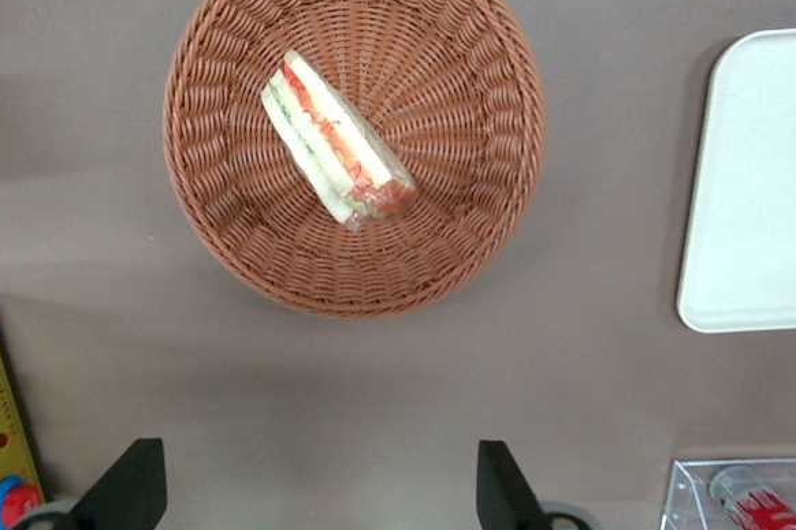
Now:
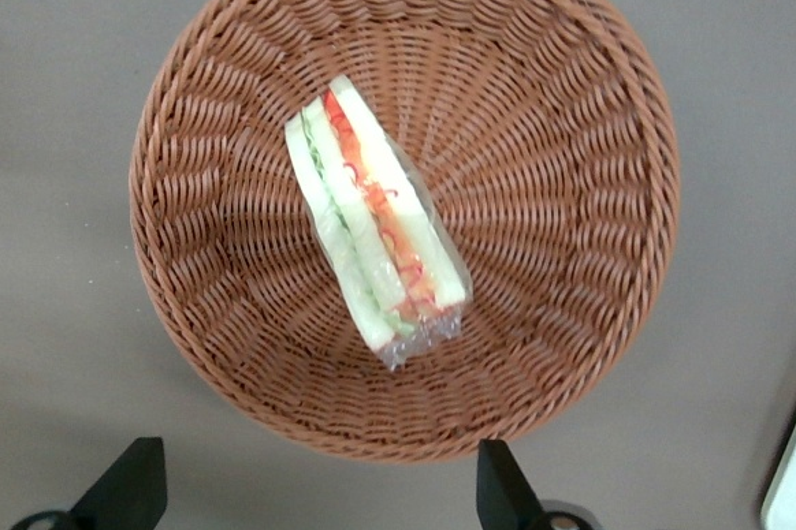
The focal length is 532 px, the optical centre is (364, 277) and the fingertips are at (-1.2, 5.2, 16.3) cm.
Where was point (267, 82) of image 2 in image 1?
[241, 66]
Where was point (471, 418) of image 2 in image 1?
[436, 273]
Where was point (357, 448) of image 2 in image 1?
[360, 310]
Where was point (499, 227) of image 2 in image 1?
[427, 132]
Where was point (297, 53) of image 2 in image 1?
[257, 40]
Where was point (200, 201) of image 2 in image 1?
[215, 161]
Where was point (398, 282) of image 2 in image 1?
[348, 178]
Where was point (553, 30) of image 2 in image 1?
out of view
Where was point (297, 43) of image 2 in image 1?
[255, 33]
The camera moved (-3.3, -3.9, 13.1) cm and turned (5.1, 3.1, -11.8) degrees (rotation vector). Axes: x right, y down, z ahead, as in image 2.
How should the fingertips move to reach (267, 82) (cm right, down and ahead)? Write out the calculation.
In image 1: (241, 66)
Lens distortion: small, but the point shifts too little to triangulate reliably
Depth by eye: about 30.6 cm
Right of the camera = (x - centre x) * depth / focal length = (267 - 364) * 30.6 / 532 = -5.6 cm
Down from the camera = (y - centre y) * depth / focal length = (82 - 277) * 30.6 / 532 = -11.2 cm
Offset = (right, down, depth) - fingertips = (-5.6, -11.2, 30.6) - (-1.2, 5.2, 16.3) = (-4.4, -16.4, 14.3) cm
Between the fingers? no
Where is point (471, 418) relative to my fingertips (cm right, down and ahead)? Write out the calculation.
In image 1: (436, 273)
Lens distortion: small
With the camera's turn undone = (436, 273) rotated by (-5.1, -3.1, 11.8) degrees = (402, 332)
Parallax in y = 332 - 418 = -86 px
Pixels from centre = 332 - 277 = 55 px
Depth = (focal length * move down - pixels from centre * move ahead) / parallax = (532 * (-3.9) - 55 * 13.1) / (-86) = (-2074.8 - 720.5) / (-86) = -2795.3 / (-86) = 32.5 cm
Right of the camera = (x - centre x) * depth / focal length = (471 - 364) * 32.5 / 532 = 6.5 cm
Down from the camera = (y - centre y) * depth / focal length = (418 - 277) * 32.5 / 532 = 8.6 cm
Offset = (right, down, depth) - fingertips = (6.5, 8.6, 32.5) - (-1.2, 5.2, 16.3) = (7.7, 3.4, 16.2) cm
Between the fingers? no
